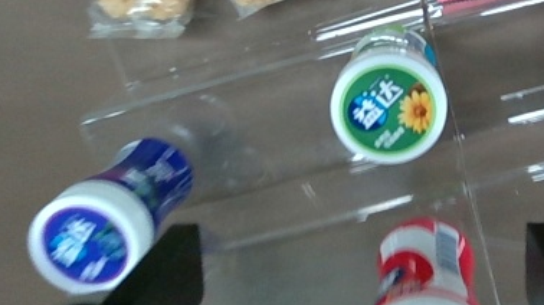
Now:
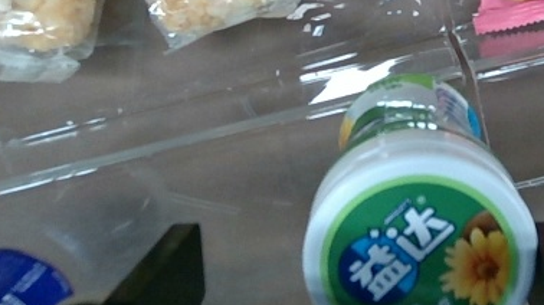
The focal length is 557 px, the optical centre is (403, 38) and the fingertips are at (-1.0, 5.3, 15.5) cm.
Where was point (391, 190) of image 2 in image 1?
[372, 72]
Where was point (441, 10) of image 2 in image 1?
out of view
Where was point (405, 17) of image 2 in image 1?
out of view
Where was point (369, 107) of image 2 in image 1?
[366, 42]
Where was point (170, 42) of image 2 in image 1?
[240, 12]
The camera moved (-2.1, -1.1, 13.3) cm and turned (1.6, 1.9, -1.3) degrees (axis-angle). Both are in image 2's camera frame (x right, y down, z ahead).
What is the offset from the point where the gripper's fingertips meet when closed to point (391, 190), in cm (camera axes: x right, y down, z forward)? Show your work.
Match in image 1: (372, 72)
Lens distortion: small
Corrected for the turn = (372, 72) rotated by (-1.6, -1.9, 1.3) degrees = (352, 87)
Disparity in y = 87 - 190 = -103 px
Pixels from centre = 87 - 38 = 49 px
Depth = (focal length × move down - pixels from centre × move ahead) / disparity = (557 × (-1.1) - 49 × 13.3) / (-103) = (-612.7 - 651.7) / (-103) = -1264.4 / (-103) = 12.3 cm
Right of the camera = (x - centre x) × depth / focal length = (391 - 403) × 12.3 / 557 = -0.3 cm
Down from the camera = (y - centre y) × depth / focal length = (190 - 38) × 12.3 / 557 = 3.4 cm
Offset = (right, down, depth) - fingertips = (-0.3, 3.4, 12.3) - (-1.0, 5.3, 15.5) = (0.7, -1.9, -3.2) cm
Would the fingertips close on that exact spot? no
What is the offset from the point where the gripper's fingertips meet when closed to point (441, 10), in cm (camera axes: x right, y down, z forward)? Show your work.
Match in image 1: out of view, so can't triangulate
Depth ≈ 27.7 cm
Right of the camera = (x - centre x) × depth / focal length = (441 - 403) × 27.7 / 557 = 1.9 cm
Down from the camera = (y - centre y) × depth / focal length = (10 - 38) × 27.7 / 557 = -1.4 cm
Offset = (right, down, depth) - fingertips = (1.9, -1.4, 27.7) - (-1.0, 5.3, 15.5) = (2.9, -6.7, 12.2) cm
Would the fingertips close on that exact spot? no
